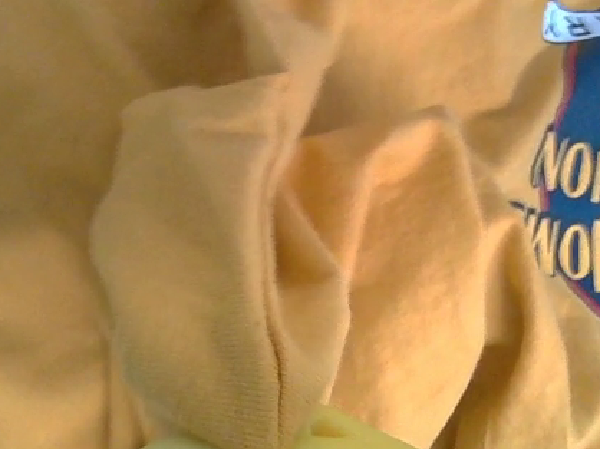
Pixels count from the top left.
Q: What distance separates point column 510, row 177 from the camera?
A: Roughly 218mm.
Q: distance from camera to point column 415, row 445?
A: Roughly 152mm.
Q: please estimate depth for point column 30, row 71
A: The depth is 152mm.
